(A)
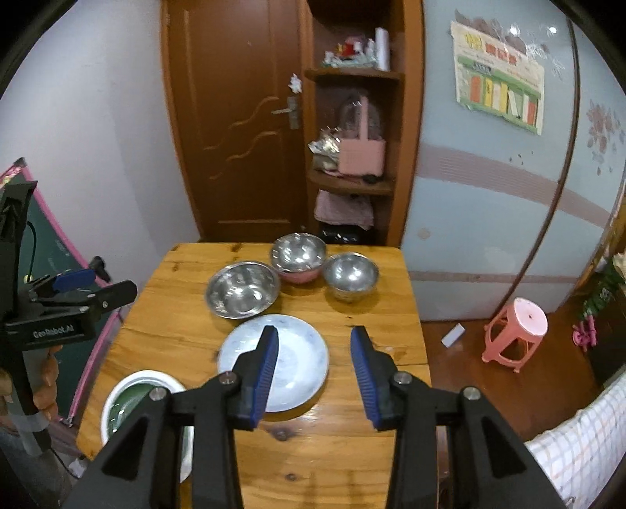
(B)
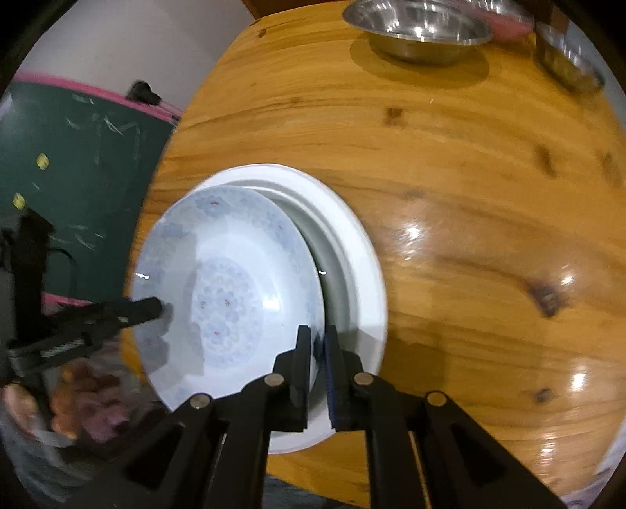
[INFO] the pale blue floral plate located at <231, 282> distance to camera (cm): 16.9
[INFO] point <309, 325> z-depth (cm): 13.3
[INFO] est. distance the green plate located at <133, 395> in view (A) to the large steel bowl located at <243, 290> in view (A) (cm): 32.6
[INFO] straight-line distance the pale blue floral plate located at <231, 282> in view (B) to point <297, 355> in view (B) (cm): 9.8
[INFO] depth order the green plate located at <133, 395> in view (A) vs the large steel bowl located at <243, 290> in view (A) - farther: large steel bowl
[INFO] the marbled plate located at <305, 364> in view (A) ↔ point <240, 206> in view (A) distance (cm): 140.7
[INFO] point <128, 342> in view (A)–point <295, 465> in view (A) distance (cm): 42.8
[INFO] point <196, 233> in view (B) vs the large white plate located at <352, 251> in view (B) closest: large white plate located at <352, 251> in view (B)
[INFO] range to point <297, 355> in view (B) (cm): 9.2
